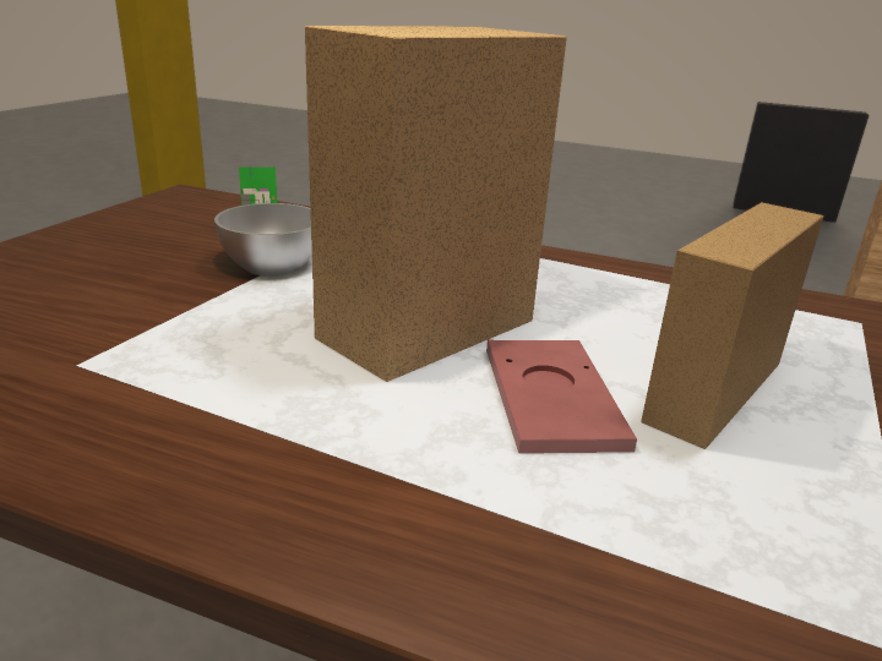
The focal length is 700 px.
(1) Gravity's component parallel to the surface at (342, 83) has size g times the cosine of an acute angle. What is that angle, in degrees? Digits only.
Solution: 0
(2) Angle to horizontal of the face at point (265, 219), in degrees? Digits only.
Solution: 77
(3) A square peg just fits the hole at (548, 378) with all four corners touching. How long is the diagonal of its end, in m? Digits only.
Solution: 0.040
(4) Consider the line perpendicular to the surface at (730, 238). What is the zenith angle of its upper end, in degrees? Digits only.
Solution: 0
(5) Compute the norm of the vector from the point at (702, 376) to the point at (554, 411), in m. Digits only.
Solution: 0.101
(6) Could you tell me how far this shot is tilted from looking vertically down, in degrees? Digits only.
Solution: 64
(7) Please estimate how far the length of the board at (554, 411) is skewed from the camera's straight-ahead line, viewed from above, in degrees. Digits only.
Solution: 7
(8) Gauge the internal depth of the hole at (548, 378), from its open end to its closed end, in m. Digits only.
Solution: 0.005
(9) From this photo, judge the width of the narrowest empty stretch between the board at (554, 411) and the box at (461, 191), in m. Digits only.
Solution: 0.013
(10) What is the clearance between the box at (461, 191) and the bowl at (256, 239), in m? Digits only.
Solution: 0.112
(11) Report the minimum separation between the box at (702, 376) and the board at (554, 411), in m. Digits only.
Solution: 0.017
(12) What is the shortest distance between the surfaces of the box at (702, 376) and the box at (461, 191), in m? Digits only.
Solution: 0.150
